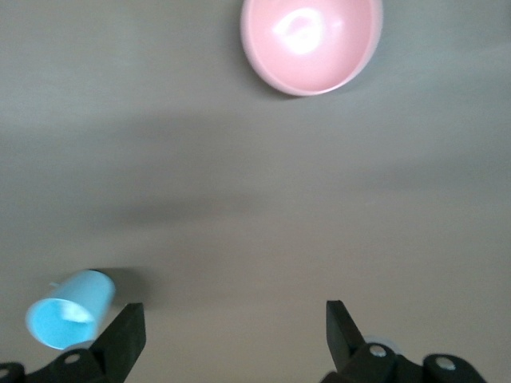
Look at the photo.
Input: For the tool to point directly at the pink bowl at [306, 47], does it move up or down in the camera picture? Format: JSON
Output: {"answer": "up"}
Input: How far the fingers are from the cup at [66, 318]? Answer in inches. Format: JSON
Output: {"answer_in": 13.8}
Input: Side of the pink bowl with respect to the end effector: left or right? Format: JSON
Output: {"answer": "right"}
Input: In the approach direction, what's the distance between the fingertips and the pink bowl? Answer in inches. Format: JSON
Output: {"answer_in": 8.3}
